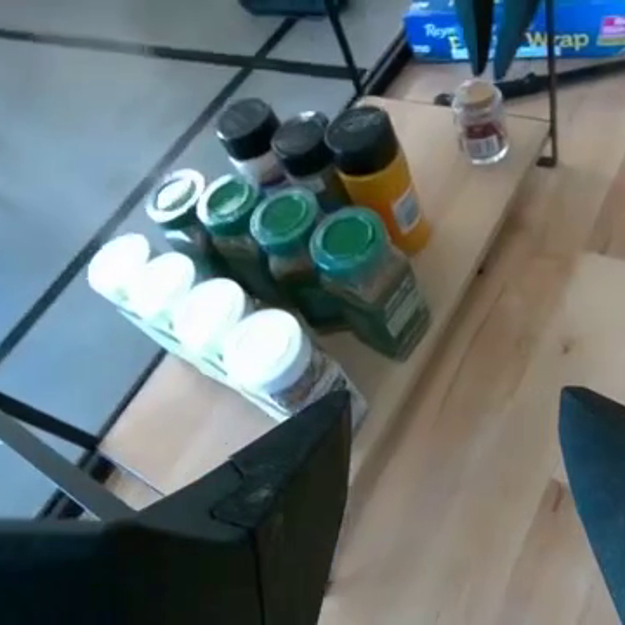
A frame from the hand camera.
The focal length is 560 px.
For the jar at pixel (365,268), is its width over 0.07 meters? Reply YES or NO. NO
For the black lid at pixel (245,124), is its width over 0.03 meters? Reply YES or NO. YES
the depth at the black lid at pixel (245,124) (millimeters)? 394 millimeters
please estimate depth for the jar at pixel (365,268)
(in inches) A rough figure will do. 12 inches
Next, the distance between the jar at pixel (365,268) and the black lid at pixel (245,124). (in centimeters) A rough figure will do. 16 centimeters
